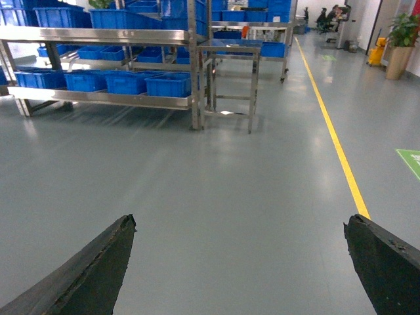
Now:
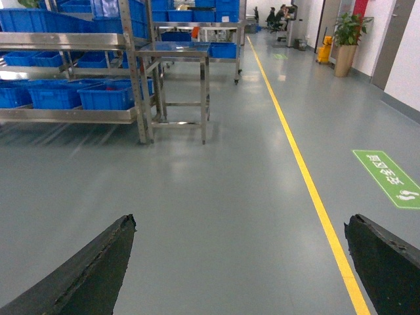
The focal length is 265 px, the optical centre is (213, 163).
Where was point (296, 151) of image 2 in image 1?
[338, 146]
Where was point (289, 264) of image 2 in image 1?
[323, 237]
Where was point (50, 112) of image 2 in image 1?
[120, 96]
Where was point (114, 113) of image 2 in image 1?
[173, 100]
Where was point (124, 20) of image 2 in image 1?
[190, 18]
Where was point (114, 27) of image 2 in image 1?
[179, 25]
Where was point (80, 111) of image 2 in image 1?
[145, 97]
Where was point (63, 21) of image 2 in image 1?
[139, 20]
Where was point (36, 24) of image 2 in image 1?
[118, 22]
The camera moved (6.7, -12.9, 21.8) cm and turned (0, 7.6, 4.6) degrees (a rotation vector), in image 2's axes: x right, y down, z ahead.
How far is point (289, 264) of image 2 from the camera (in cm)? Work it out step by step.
Match in image 1: (323, 237)
Lens distortion: small
Corrected for the turn = (323, 237) rotated by (0, -7.6, -4.6) degrees = (289, 226)
Parallax in y = 226 - 264 = -38 px
Pixels from centre = 226 - 163 = 63 px
Depth = (focal length * move down - pixels from centre * move ahead) / parallax = (265 * (-12.9) - 63 * 21.8) / (-38) = (-3418.5 - 1373.4) / (-38) = -4791.9 / (-38) = 126.1 cm
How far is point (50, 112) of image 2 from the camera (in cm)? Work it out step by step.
Match in image 1: (120, 96)
Lens distortion: small
Corrected for the turn = (120, 96) rotated by (0, -7.6, -4.6) degrees = (73, 102)
Parallax in x = 73 - 50 = 23 px
Pixels from centre = 73 - 213 = -140 px
Depth = (focal length * move right - pixels from centre * move ahead) / parallax = (265 * 6.7 - (-140) * 21.8) / 23 = (1775.5 - (-3052)) / 23 = 4827.5 / 23 = 209.9 cm
